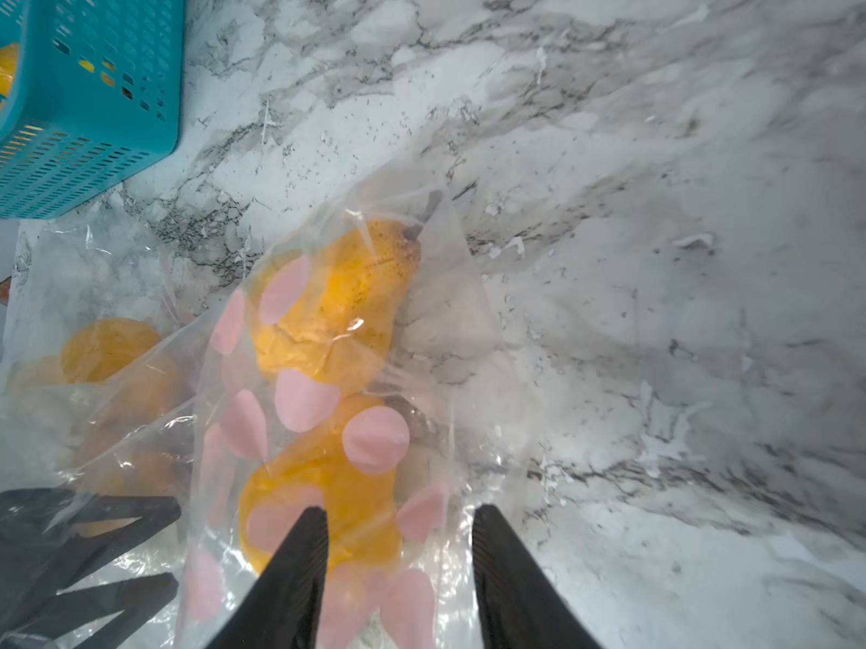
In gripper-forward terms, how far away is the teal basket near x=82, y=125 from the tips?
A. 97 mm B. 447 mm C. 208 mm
C. 208 mm
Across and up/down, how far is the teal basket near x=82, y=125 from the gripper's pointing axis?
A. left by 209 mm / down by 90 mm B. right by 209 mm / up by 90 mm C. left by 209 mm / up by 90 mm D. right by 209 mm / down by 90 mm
C. left by 209 mm / up by 90 mm
